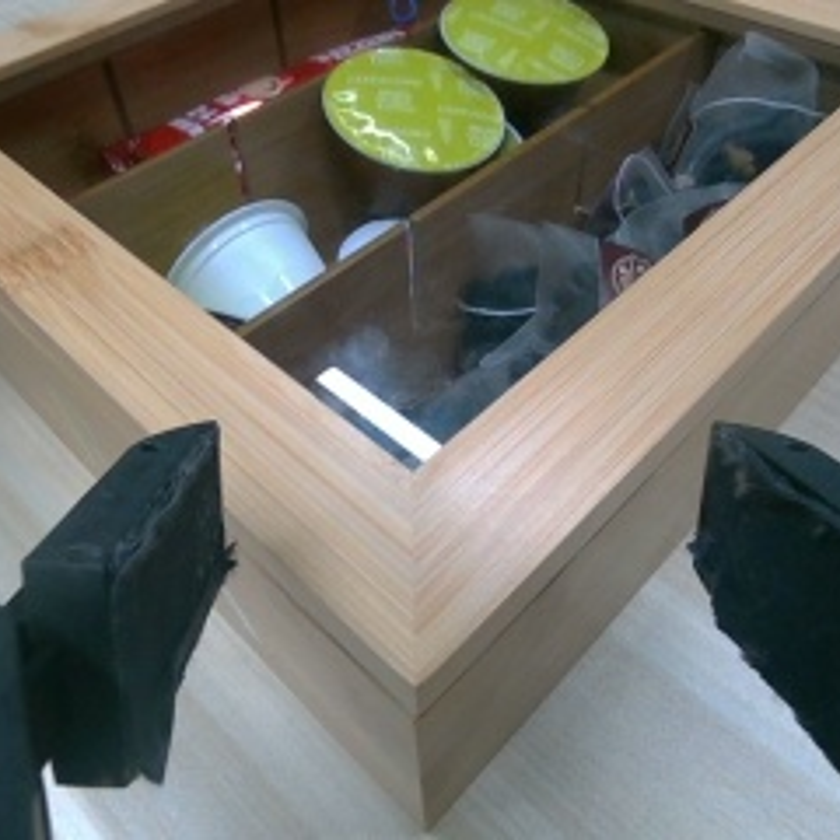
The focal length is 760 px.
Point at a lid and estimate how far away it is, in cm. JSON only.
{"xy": [414, 113], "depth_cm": 21.6}
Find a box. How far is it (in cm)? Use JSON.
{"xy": [435, 579], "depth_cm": 10.4}
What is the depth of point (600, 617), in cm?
17.3
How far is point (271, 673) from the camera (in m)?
0.185
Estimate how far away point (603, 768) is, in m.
0.168
